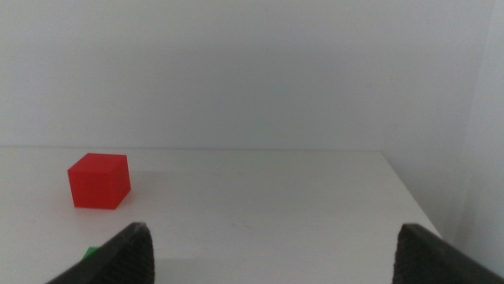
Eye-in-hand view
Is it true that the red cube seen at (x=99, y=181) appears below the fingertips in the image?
No.

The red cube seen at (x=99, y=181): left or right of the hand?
Left.

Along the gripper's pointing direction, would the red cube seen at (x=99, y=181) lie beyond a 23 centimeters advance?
Yes.

